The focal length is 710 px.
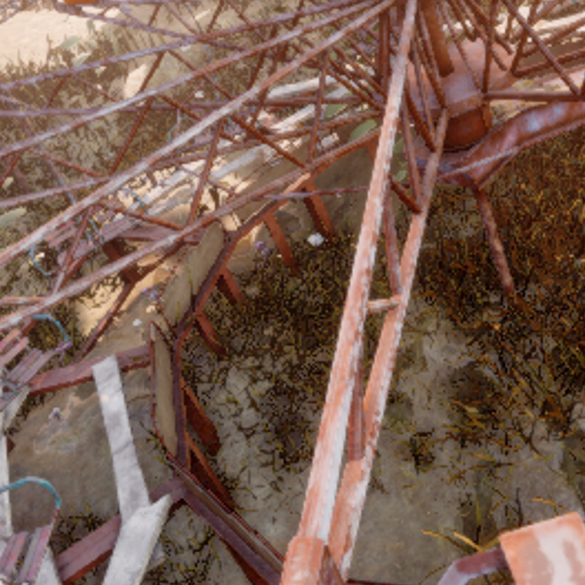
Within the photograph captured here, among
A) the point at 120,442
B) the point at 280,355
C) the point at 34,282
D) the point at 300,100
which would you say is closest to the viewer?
the point at 300,100

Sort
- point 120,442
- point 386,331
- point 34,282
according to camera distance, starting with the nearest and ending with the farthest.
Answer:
point 386,331 < point 120,442 < point 34,282

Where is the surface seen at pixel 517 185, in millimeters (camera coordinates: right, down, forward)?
(2645, -1306, 8347)

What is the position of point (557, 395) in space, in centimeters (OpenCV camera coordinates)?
(215, 80, 601)

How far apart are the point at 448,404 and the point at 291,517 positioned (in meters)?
1.78

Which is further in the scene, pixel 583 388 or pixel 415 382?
pixel 415 382

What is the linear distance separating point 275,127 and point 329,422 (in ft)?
30.7

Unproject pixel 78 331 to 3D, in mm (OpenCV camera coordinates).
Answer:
(-2994, 489, 9971)

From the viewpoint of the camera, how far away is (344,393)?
1.64 metres

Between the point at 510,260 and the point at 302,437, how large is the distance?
270cm

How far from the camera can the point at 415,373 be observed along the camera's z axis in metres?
6.79

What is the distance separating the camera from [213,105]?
19.0 ft

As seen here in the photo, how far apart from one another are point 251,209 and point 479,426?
12.5 ft

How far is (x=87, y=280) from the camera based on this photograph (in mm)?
3452

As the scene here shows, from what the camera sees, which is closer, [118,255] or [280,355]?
[280,355]

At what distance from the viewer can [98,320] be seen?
411 inches

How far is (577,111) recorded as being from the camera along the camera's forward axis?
20.2 ft

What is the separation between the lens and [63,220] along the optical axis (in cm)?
329

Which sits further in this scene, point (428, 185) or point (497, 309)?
point (497, 309)

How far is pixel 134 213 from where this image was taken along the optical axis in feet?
11.7

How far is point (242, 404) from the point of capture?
7.55 m

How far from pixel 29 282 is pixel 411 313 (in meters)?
7.09

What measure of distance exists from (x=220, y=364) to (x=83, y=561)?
9.13ft
